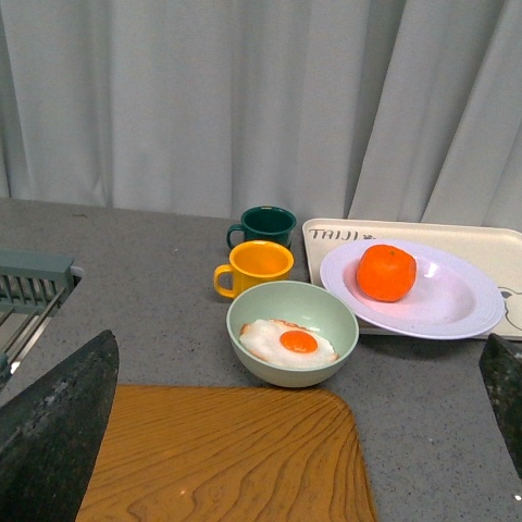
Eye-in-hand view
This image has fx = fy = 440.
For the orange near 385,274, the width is seven centimetres.
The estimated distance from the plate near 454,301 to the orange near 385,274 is eleven centimetres.
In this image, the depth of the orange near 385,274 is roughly fifty-four centimetres.
